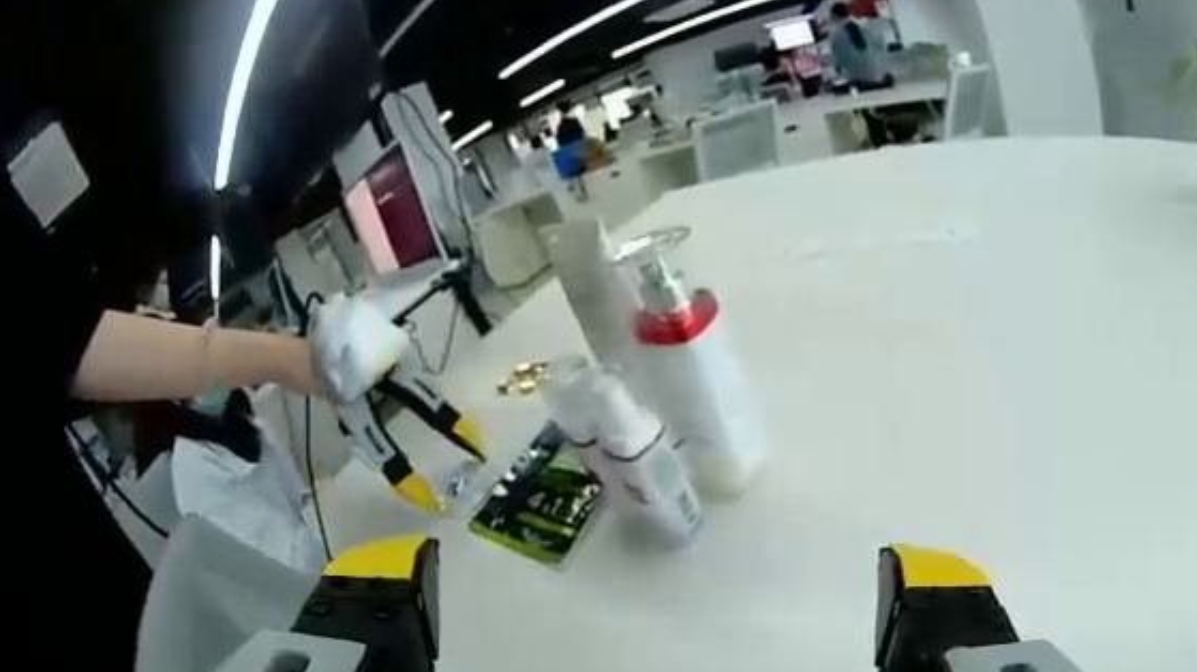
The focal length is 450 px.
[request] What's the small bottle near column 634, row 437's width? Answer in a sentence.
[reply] From the image, the width of the small bottle near column 634, row 437 is estimated at 3.3 centimetres.
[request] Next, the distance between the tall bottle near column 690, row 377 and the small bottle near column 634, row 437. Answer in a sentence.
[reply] The distance from the tall bottle near column 690, row 377 to the small bottle near column 634, row 437 is 4.2 centimetres.
